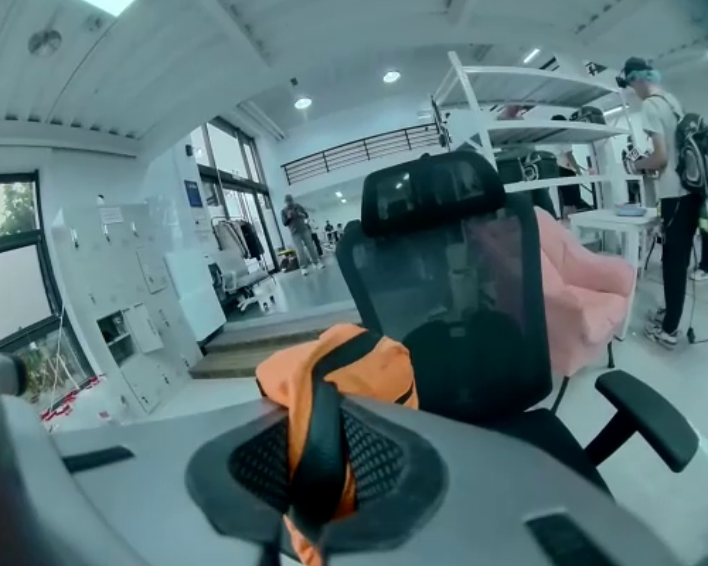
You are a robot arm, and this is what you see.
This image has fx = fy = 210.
Q1. For this photo, is the point at column 197, row 122 or the point at column 476, row 129 closer to the camera? Return JSON.
A1. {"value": "point at column 476, row 129"}

Q2. Tell me how far into the scene the point at column 323, row 293 sits, measured from the camera. Measure in meters. Return JSON.
A2. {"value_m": 2.63}

Q3. What's the camera's distance to the point at column 310, row 323? Measure in meters. Return JSON.
A3. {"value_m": 2.01}

Q4. Less than 5 m between the lens and the point at column 343, row 285? Return JSON.
A4. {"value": true}

Q5. what's the real distance the point at column 343, row 285 to the point at column 434, row 137
Measure in meters. Return JSON.
A5. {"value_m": 5.93}

